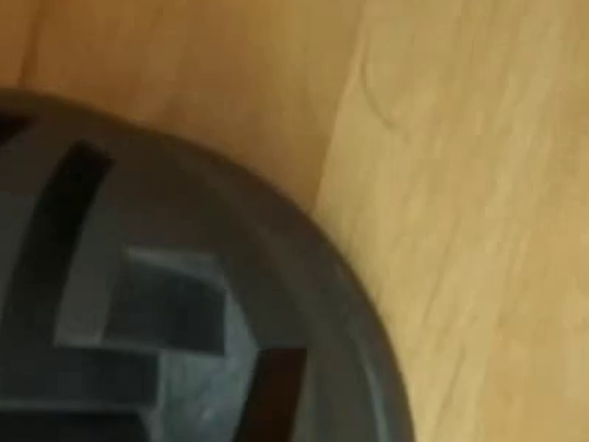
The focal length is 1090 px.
i need the depth for the spot at (224, 125)
Roughly is fine. Tell me briefly.
=> I'd estimate 10 inches.
i need the depth for the spot at (233, 107)
Roughly is fine. Tell me briefly.
=> I'd estimate 10 inches.
i need the depth for the spot at (466, 420)
Roughly is fine. Tell me briefly.
=> I'd estimate 9 inches.
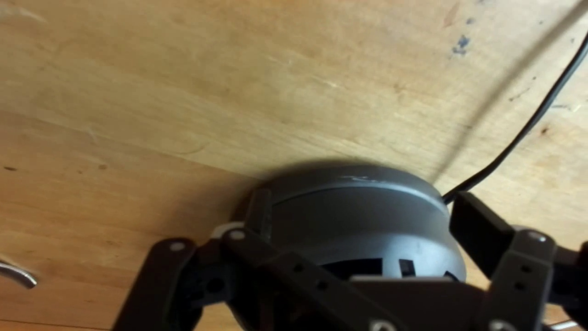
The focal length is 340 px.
i need the depth for the spot at (167, 174)
Roughly is fine. Tell me briefly.
=> I'd estimate 9 inches.
i need the depth for the spot at (260, 253)
Roughly is fine. Tell me briefly.
=> I'd estimate 4 inches.
i need the depth for the spot at (92, 298)
Roughly is fine. Tell me briefly.
=> I'd estimate 13 inches.
